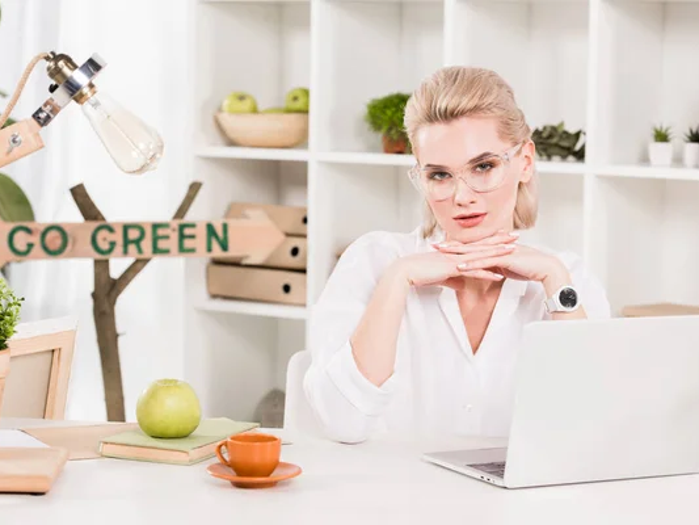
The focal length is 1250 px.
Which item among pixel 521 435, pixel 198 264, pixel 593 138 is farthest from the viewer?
pixel 198 264

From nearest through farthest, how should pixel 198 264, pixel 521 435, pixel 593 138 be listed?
1. pixel 521 435
2. pixel 593 138
3. pixel 198 264

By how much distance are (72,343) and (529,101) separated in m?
1.77

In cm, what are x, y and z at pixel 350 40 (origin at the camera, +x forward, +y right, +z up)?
(378, 0, 67)

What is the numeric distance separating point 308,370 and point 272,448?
0.51 m

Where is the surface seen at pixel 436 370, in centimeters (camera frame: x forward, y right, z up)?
(239, 17, -21)

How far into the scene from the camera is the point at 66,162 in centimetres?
446

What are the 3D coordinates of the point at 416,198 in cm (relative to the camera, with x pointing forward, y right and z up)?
(397, 21, 20)

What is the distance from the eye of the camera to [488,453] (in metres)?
1.90

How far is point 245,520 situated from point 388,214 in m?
2.49

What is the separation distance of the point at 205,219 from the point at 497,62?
1025 mm

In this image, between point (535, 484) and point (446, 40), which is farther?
point (446, 40)

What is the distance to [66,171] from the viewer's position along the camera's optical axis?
447 cm

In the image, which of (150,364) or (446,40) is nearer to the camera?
(446,40)

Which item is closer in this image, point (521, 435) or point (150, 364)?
point (521, 435)

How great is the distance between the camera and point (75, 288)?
4513 mm

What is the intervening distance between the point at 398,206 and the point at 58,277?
1314 mm

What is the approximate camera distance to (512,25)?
144 inches

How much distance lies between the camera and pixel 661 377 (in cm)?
176

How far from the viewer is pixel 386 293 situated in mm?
2193

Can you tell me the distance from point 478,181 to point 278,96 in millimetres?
2070

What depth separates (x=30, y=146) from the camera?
5.98 ft

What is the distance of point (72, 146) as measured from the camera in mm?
4502
